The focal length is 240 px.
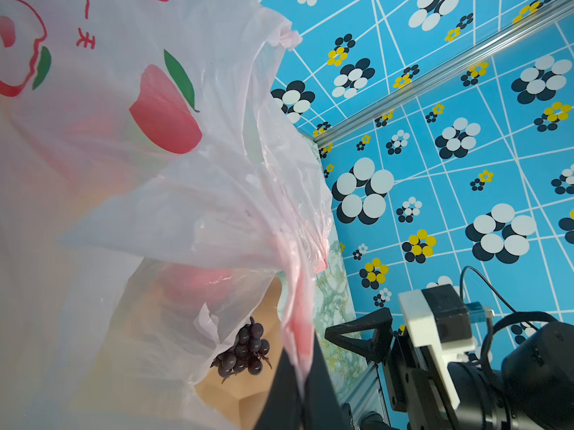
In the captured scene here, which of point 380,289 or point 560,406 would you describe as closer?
point 560,406

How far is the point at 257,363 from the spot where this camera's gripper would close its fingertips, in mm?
294

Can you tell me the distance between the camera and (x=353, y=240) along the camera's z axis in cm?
82.7

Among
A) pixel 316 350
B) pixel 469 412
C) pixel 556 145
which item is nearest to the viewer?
pixel 316 350

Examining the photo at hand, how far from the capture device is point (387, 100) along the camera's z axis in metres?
0.76

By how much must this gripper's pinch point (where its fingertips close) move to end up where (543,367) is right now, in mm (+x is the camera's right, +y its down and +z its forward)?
(189, 63, 80)

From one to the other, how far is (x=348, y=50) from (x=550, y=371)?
0.64m

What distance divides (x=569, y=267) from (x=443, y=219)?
0.26 metres

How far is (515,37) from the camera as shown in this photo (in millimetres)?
573

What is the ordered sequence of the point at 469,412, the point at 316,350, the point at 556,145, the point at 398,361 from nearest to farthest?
1. the point at 316,350
2. the point at 469,412
3. the point at 398,361
4. the point at 556,145

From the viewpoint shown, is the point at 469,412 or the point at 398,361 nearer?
the point at 469,412

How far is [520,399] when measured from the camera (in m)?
0.20

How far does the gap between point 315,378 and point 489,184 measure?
76.9 centimetres

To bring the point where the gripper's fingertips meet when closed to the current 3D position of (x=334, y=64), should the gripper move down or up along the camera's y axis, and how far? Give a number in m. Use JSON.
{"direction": "up", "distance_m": 0.418}

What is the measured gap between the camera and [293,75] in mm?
620

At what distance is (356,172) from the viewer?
0.84 m

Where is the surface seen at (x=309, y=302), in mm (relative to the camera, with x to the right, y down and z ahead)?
(6, 22, 67)

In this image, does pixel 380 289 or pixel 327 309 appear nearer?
pixel 327 309

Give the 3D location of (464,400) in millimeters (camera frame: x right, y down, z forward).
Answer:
(157, 153, 213)

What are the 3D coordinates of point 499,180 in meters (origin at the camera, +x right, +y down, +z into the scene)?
(0.560, -0.086, 0.597)

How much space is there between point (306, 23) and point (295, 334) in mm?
594

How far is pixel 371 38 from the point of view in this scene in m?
0.55

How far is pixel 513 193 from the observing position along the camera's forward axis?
580 millimetres

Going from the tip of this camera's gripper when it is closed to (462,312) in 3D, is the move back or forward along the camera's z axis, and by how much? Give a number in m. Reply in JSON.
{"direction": "forward", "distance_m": 0.083}

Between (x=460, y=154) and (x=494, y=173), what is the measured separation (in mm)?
95

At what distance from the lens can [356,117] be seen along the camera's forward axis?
82.1 cm

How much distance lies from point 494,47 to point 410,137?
0.967ft
